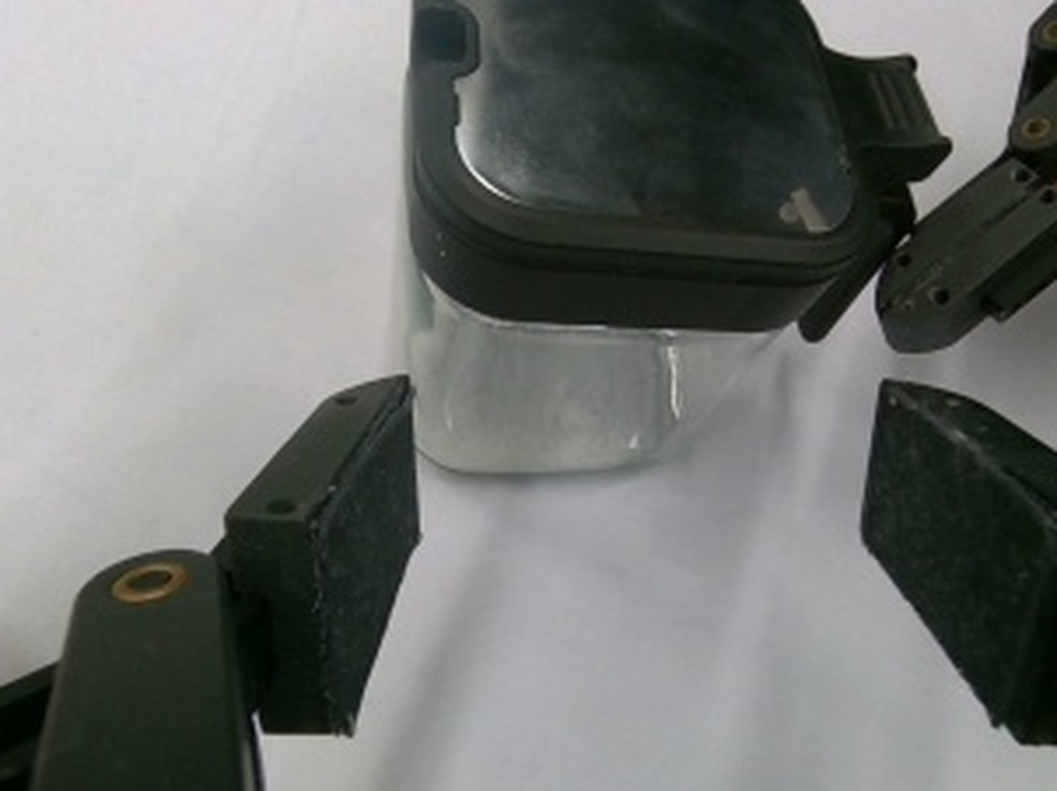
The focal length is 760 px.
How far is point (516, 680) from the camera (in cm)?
15.8
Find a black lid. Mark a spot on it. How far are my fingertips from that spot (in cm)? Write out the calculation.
Where the fingertips would meet: at (636, 463), depth ≈ 11.2 cm
Black lid: at (642, 194), depth ≈ 11.0 cm
Ahead = object depth - fingertip depth = 11.0 - 11.2 = -0.2 cm
Right of the fingertips ≈ 0.1 cm
Down from the fingertips ≈ -3.9 cm
Distance = √(ahead² + right² + down²) = √((-0.2)² + 0.1² + (-3.9)²) = 3.9 cm
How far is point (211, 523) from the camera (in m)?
0.160
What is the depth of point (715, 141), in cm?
11.8
